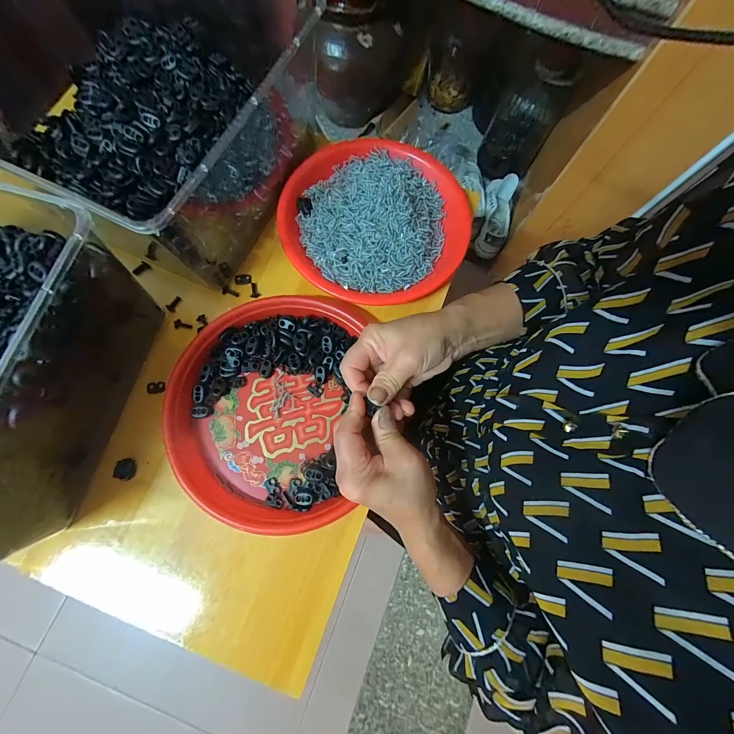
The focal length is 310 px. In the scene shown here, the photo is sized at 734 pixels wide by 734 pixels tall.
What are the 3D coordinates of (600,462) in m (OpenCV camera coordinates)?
(0.143, 0.059, 0.192)

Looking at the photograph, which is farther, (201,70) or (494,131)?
(494,131)

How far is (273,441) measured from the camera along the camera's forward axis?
0.336 metres

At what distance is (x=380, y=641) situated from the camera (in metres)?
0.736

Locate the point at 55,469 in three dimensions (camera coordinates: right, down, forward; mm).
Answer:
(-288, 95, 289)

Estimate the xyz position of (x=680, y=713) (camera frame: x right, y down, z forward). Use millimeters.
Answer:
(128, 142, 128)

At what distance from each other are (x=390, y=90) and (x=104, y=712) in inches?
86.59

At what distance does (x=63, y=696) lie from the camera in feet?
3.478

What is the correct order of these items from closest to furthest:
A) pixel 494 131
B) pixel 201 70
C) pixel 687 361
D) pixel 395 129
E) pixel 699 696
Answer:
pixel 699 696, pixel 687 361, pixel 201 70, pixel 494 131, pixel 395 129

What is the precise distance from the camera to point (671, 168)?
0.570m

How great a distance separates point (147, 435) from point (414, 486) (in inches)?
11.73

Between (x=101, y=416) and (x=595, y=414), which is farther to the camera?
(x=101, y=416)

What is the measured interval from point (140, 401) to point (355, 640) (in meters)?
0.736

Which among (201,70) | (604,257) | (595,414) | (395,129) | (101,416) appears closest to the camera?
(595,414)

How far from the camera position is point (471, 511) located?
311 mm

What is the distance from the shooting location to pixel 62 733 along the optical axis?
0.989m

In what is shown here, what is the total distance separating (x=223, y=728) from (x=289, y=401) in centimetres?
90.2

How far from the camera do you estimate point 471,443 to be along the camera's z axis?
0.311 meters

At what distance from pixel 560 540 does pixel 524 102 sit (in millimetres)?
1010

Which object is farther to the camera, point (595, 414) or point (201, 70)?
point (201, 70)

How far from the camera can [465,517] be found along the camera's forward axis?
31.6 centimetres

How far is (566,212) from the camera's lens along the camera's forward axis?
684mm

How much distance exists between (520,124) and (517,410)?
97.7cm
